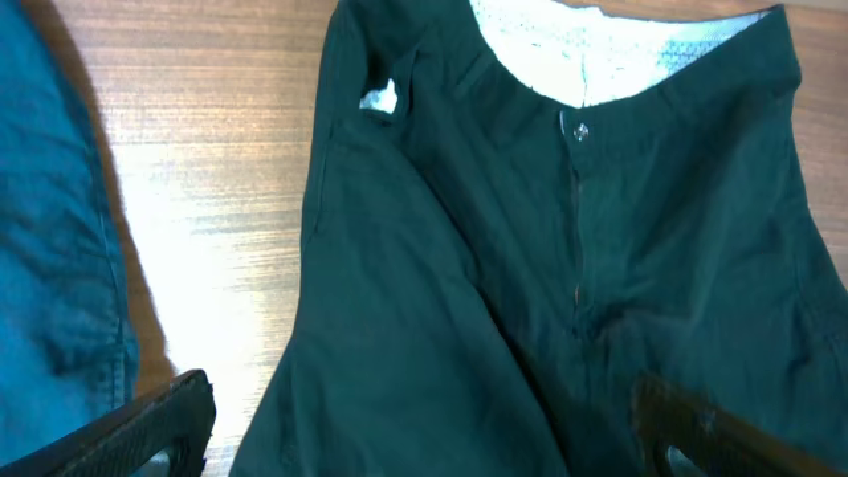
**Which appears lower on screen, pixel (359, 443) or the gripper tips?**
Pixel (359, 443)

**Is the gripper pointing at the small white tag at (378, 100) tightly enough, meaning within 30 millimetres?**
Nope

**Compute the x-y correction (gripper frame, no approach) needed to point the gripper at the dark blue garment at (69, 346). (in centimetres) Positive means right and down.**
-19.2, 8.1

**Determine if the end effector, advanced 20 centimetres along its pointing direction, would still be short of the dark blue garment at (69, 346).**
Nope

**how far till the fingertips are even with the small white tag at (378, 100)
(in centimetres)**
25.9

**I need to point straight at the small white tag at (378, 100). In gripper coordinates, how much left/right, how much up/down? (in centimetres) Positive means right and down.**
-3.4, -2.5

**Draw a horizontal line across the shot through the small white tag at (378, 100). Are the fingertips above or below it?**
Below

